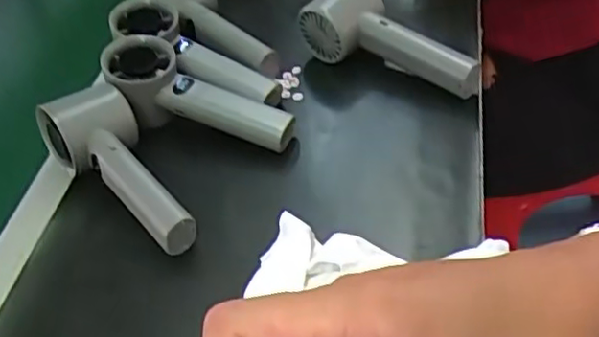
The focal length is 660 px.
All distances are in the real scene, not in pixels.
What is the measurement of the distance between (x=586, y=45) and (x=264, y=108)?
0.424 meters

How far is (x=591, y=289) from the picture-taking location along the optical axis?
19.6cm

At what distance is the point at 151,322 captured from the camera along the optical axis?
0.415m

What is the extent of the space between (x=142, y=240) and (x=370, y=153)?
180 mm

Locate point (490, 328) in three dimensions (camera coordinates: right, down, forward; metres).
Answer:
(0.050, 0.042, 0.174)

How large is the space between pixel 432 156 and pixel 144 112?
8.72 inches

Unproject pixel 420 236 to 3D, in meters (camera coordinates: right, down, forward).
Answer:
(0.081, 0.046, 0.443)

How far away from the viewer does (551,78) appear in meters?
0.760

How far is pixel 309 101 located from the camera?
1.795ft

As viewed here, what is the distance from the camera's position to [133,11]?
555 mm

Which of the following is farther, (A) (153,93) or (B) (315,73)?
(B) (315,73)

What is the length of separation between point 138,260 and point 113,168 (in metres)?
0.067

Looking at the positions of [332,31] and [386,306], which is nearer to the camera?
[386,306]

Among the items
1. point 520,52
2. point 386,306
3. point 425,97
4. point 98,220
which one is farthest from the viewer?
point 520,52

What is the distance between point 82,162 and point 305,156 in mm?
164

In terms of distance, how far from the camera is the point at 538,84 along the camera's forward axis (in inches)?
30.10

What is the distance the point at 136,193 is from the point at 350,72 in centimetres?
21.4

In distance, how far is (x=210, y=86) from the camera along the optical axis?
19.99 inches

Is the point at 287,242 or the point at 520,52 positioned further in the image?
the point at 520,52

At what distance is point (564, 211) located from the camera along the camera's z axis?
1204mm

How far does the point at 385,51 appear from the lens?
538 millimetres

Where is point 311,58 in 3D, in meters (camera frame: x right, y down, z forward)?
(0.010, -0.094, 0.568)

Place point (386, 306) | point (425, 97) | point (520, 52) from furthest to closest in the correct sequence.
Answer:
point (520, 52), point (425, 97), point (386, 306)
